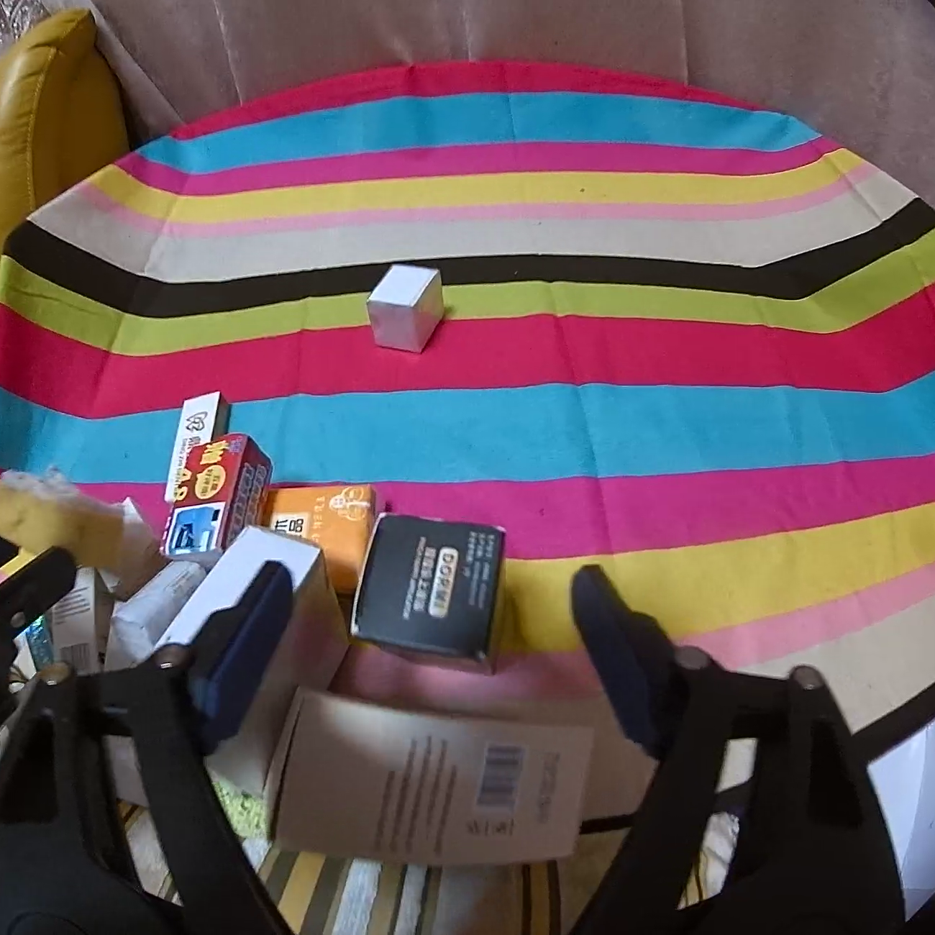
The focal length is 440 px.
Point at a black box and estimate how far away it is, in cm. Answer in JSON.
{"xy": [427, 593], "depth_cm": 11.7}
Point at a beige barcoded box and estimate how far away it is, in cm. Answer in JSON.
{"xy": [434, 776], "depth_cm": 9.9}
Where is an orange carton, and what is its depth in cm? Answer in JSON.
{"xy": [318, 528], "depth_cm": 18.9}
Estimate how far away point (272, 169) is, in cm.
40.7
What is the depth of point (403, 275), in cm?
27.2
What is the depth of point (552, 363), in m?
0.265
